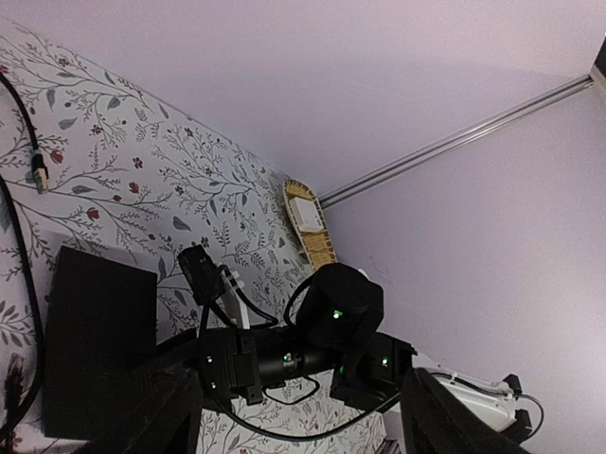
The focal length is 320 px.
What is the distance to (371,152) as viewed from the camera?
80.5 cm

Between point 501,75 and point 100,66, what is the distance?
78.6 centimetres

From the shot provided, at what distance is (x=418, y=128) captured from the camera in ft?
2.432

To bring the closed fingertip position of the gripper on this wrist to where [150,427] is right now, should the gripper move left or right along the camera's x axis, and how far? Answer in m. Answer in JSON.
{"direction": "left", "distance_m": 0.036}

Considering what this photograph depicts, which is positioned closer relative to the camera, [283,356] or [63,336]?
[63,336]

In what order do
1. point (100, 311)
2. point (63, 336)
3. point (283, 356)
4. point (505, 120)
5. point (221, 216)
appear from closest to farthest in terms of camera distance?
point (63, 336), point (100, 311), point (283, 356), point (221, 216), point (505, 120)

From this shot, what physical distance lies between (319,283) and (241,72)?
1.186 feet

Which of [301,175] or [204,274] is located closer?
[204,274]

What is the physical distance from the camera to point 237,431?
33.1cm

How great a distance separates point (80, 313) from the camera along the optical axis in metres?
0.221

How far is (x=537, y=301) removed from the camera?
0.646m

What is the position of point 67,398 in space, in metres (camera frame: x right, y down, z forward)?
(-0.183, 0.138, 0.182)

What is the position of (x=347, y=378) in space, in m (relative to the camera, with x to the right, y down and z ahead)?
(0.046, 0.149, 0.282)

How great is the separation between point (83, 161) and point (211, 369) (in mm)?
260

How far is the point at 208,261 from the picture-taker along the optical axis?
276 millimetres

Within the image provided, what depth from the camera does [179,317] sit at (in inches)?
13.50

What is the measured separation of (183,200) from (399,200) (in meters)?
0.633

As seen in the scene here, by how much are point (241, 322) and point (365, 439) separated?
21.26 inches

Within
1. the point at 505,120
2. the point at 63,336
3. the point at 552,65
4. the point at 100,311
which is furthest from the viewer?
the point at 505,120

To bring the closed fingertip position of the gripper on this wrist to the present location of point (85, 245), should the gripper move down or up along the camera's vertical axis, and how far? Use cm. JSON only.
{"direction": "up", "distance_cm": 3.0}

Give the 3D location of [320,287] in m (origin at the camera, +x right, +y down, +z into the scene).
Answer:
(0.017, 0.053, 0.265)

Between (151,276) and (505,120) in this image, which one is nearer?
(151,276)

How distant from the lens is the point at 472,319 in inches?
28.33

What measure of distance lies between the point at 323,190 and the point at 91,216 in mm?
721

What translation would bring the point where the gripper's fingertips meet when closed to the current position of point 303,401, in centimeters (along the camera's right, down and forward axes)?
(0.5, 23.8, 37.6)

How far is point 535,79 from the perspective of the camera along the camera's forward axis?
61.8cm

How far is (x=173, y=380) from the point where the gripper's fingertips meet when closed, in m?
0.039
